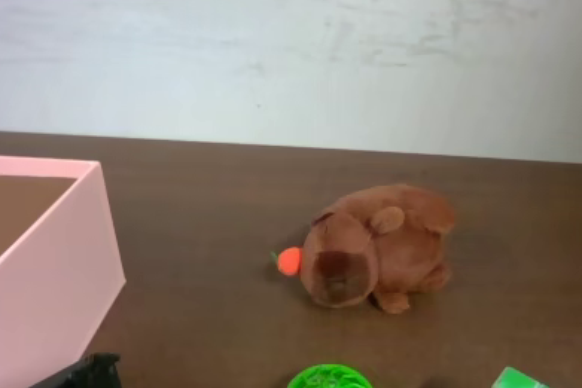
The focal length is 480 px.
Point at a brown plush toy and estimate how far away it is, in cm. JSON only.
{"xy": [374, 249], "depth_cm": 34.0}
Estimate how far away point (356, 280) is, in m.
0.341
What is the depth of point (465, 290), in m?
0.394
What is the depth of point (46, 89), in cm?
59.2
